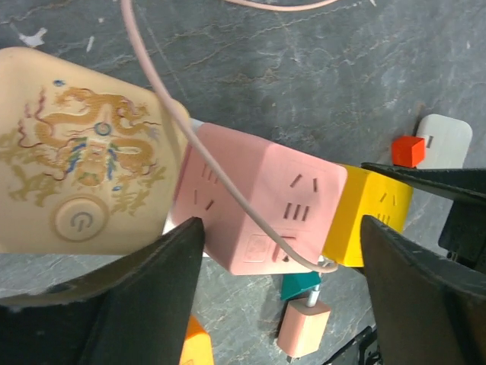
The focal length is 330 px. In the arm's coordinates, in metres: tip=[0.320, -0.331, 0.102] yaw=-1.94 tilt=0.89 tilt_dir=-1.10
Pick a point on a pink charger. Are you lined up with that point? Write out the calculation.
Pink charger: pixel (289, 182)
Going straight down, the gripper lands at: (279, 224)
Gap right in the picture: about 0.005 m
Gap up in the picture: about 0.019 m
Picture right, in the arm's axes = (cos(yaw), sin(yaw)) = (cos(-1.94), sin(-1.94)) = (-0.361, -0.933)
Picture up, in the arm's axes = (-sin(yaw), cos(yaw)) = (0.933, -0.361)
Move = gap right * picture right + gap up * picture up = 0.005 * (-0.361, -0.933) + 0.019 * (0.933, -0.361) = (0.016, -0.012) m
Goal = tip + move = (0.320, -0.331) + (0.016, -0.012) = (0.336, -0.343) m
Distance to move = sqrt(0.016^2 + (-0.012)^2) = 0.02000 m
Lined up (within 0.02 m)? 0.02000 >= 0.02, so no
